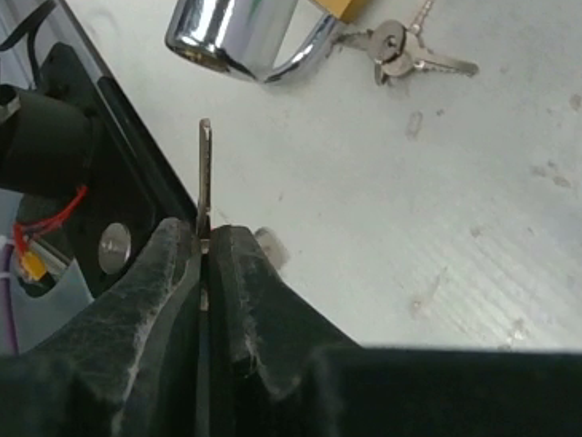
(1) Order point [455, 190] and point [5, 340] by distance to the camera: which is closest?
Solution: point [455, 190]
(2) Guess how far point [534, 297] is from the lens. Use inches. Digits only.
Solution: 9.7
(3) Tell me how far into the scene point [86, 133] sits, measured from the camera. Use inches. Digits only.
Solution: 16.2
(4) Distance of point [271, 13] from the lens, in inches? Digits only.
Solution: 5.2
